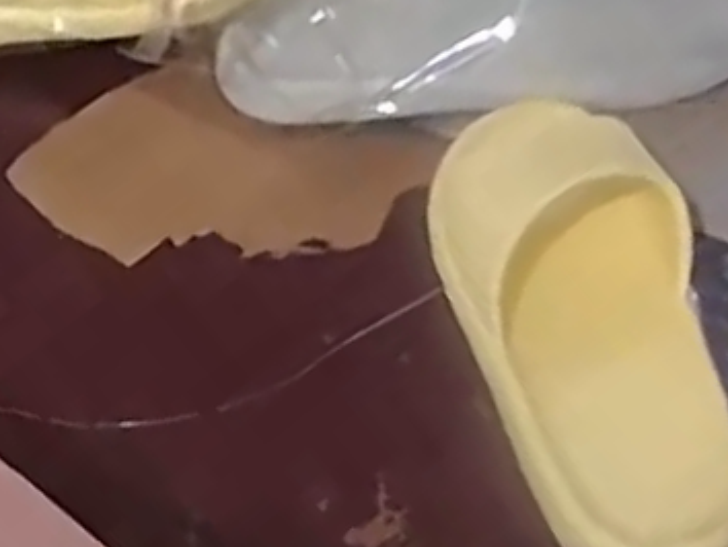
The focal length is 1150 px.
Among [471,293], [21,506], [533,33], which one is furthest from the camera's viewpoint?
[533,33]

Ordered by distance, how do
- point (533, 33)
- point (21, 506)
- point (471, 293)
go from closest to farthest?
point (21, 506) → point (471, 293) → point (533, 33)

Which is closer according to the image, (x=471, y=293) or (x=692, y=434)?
(x=692, y=434)

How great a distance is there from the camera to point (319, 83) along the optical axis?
1.878 ft

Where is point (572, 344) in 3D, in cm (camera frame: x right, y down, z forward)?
(8.3, 2.8, 45.4)

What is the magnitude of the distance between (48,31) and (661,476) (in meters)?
0.371

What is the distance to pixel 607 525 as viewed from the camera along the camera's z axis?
1.346 feet

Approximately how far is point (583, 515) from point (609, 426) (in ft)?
0.129

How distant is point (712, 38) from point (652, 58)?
3.9 centimetres

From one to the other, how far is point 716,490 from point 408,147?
23.5 centimetres

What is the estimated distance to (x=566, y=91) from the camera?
571mm

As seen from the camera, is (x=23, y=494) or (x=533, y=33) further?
(x=533, y=33)

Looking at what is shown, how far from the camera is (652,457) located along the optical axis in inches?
16.92

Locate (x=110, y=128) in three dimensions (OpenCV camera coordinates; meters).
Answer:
(-0.130, -0.074, 0.609)

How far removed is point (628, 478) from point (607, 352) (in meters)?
0.053

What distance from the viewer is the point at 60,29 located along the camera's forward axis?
58.8 centimetres

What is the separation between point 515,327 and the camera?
1.505 ft

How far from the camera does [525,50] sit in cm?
56.5

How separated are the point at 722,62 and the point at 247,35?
0.241m

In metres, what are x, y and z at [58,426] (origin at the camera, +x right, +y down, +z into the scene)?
(-0.123, 0.062, 0.467)

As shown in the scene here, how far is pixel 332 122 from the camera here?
22.93 inches

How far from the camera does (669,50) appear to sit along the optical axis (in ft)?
1.918
